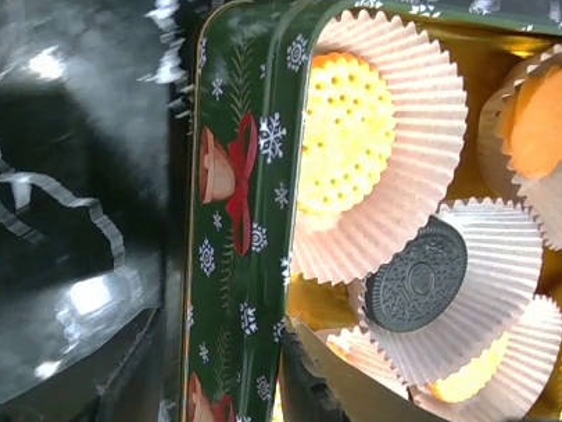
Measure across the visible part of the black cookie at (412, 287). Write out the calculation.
Real size ≈ 4.4 cm
Opposite edges: (375, 323), (463, 240)
Size in pixels = √((463 − 375)² + (323 − 240)²) = 121 px
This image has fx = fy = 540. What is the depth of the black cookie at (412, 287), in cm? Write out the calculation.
Depth = focal length × real size ÷ size in pixels = 540 × 4.4 ÷ 121 = 19.6 cm
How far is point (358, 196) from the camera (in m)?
0.167
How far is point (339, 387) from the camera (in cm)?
9.3
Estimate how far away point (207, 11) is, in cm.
15.0
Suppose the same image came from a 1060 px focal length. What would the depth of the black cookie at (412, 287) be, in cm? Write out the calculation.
Depth = focal length × real size ÷ size in pixels = 1060 × 4.4 ÷ 121 = 38.5 cm
